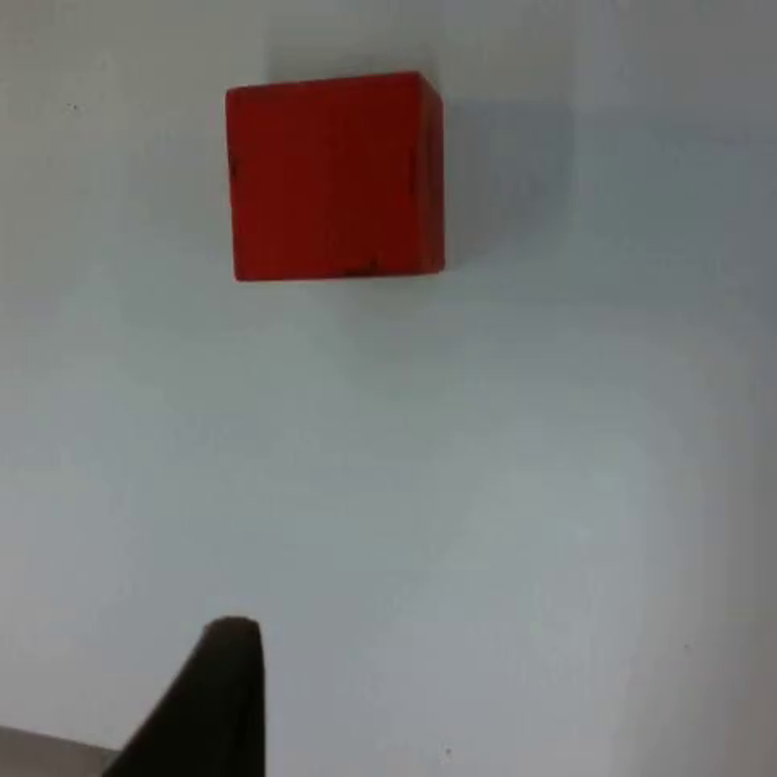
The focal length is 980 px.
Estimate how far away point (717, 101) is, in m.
0.264
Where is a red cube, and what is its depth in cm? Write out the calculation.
Pixel: (335, 161)
Endpoints: (332, 79), (341, 276)
Span in the image = √((341 − 332)² + (276 − 79)²) = 197 px
True span ≈ 4.8 cm
Distance from the camera = focal length × true span ÷ span in the image = 980 × 4.8 ÷ 197 = 23.9 cm
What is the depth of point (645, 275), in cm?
27.5
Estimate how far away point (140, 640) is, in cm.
33.6
